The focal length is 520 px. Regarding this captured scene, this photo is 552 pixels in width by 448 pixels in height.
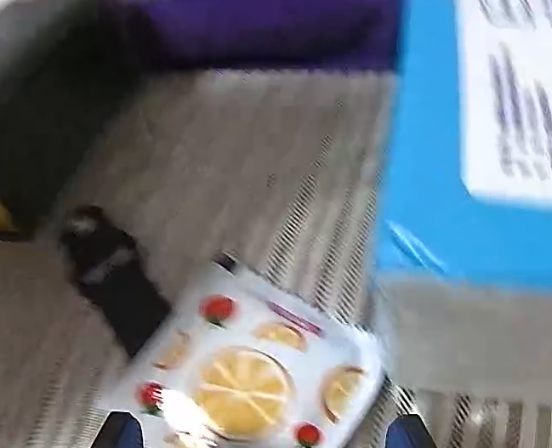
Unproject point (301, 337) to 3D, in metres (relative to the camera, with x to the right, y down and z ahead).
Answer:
(0.007, 0.032, 0.147)

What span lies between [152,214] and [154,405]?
0.08 meters

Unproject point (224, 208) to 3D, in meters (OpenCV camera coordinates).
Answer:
(-0.019, -0.006, 0.195)

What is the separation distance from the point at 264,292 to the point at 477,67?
92 millimetres

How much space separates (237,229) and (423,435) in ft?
0.35

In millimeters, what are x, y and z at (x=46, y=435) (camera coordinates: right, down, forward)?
(-74, 67, 147)

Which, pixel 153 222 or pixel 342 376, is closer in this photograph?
pixel 342 376

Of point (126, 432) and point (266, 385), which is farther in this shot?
point (266, 385)

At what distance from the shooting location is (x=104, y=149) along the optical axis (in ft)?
0.77

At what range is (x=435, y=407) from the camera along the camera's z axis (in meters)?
0.13

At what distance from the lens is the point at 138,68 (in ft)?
0.85

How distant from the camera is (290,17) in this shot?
22.5 centimetres

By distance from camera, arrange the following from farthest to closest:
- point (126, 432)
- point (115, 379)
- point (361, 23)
point (361, 23) → point (115, 379) → point (126, 432)

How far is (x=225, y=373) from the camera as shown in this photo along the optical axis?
0.14 metres

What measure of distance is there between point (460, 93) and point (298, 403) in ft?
0.30

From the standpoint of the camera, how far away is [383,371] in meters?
0.14

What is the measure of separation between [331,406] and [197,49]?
0.611ft

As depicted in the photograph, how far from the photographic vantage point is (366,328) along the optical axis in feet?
0.50

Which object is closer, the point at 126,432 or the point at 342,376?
the point at 126,432

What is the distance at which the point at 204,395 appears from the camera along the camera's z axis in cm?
14.2

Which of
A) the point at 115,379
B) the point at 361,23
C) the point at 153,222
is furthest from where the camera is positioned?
the point at 361,23

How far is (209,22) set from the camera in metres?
0.24

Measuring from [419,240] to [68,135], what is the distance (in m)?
0.17
